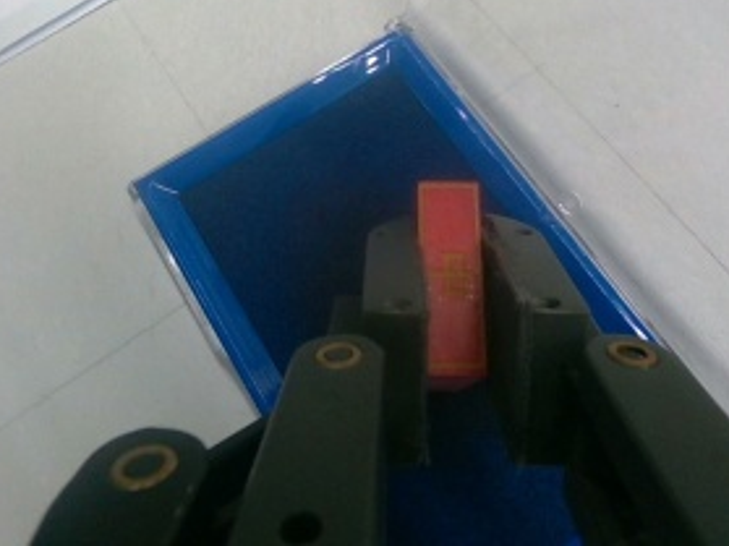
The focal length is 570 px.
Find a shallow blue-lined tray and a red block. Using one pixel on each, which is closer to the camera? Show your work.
Shallow blue-lined tray: at (262, 205), depth ≈ 14.2 cm
Red block: at (450, 273), depth ≈ 9.5 cm
Comparison: 9.5 < 14.2
Closer to the camera: red block
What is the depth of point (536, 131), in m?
0.162
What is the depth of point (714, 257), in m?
0.149
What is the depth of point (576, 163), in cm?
15.9
